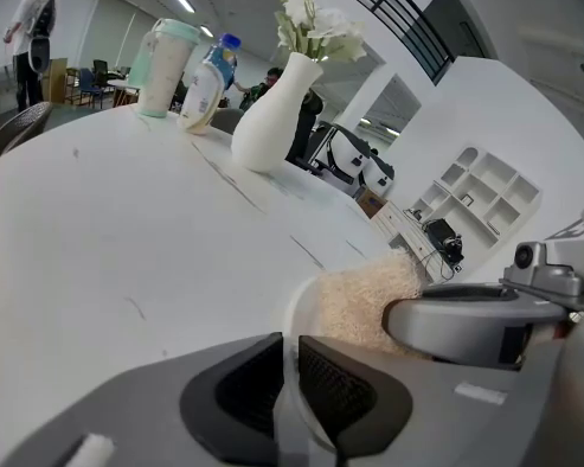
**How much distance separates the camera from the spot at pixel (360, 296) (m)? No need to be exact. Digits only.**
0.10

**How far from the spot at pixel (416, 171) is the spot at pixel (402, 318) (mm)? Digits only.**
2839

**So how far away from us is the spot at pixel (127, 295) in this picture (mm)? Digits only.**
74

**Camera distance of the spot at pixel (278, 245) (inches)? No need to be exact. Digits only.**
7

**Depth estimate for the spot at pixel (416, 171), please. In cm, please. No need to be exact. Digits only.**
218

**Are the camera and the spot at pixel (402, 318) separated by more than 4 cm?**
yes

